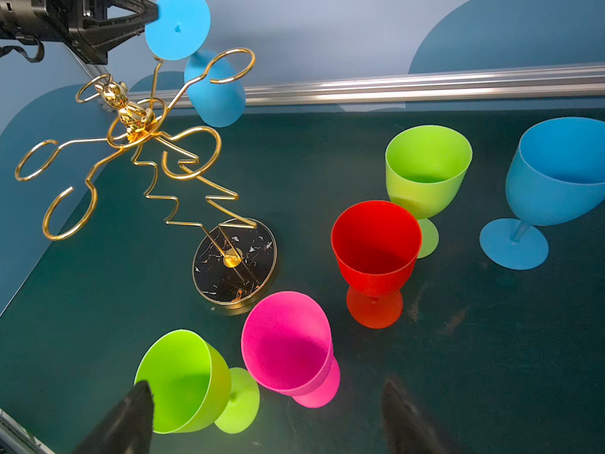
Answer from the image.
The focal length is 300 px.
A curtain drawn sideways across the camera's view hides the blue cup at <577, 156> sooner than the green cup at <428, 153>. Was it drawn from the left or right?
[1] right [2] left
1
To separate the blue cup at <577, 156> from the gripper, is it good advice to move the blue cup at <577, 156> toward the camera image's right?
[1] yes [2] no
1
I want a half-size crop that excludes the green cup at <428, 153>. Which half do I discard, right or left?
[1] right [2] left
1
